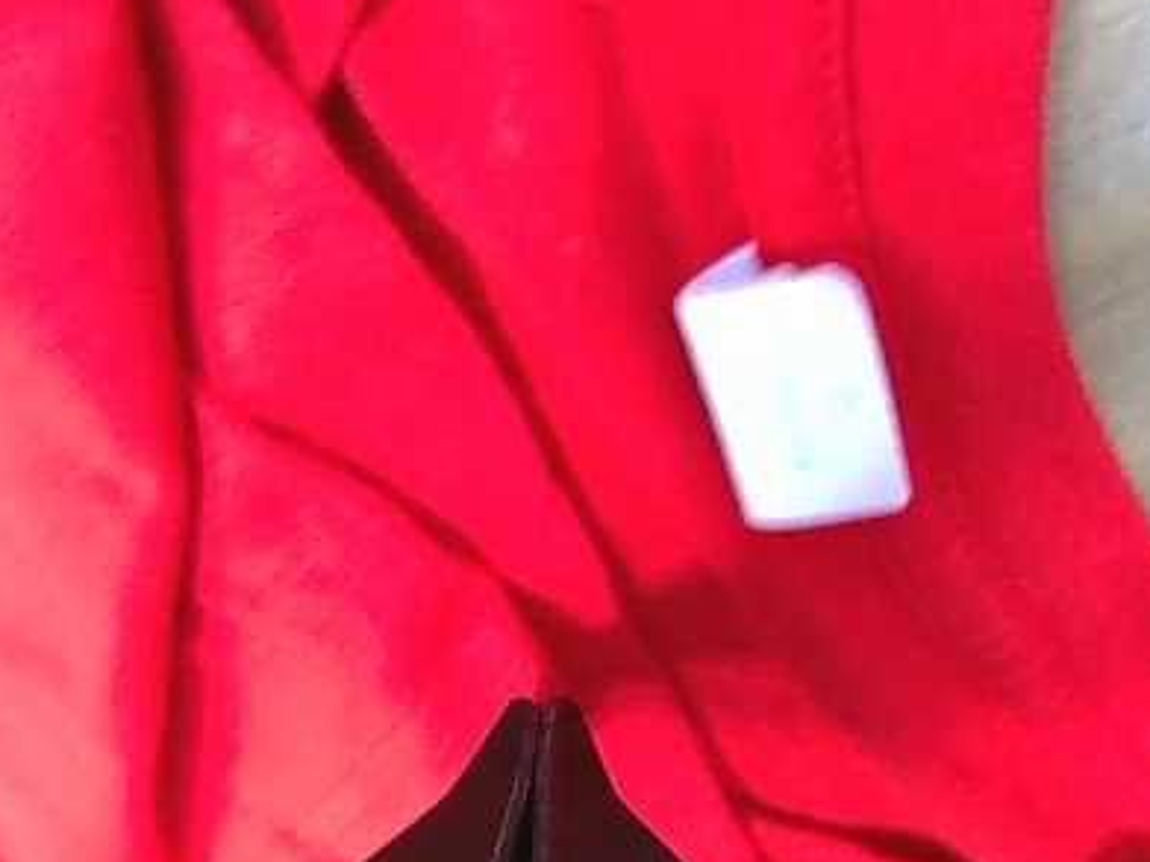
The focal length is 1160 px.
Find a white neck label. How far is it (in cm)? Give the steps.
Pixel: (795, 392)
Edge pixels: (751, 246), (843, 523)
Apparent size = √((843 - 751)² + (523 - 246)²) = 292 px
Actual size ≈ 3.0 cm
Depth = focal length × actual size / apparent size = 1160 × 3.0 / 292 = 11.9 cm
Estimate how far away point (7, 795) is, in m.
0.20
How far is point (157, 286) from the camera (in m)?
0.13
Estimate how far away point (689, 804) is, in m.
0.16
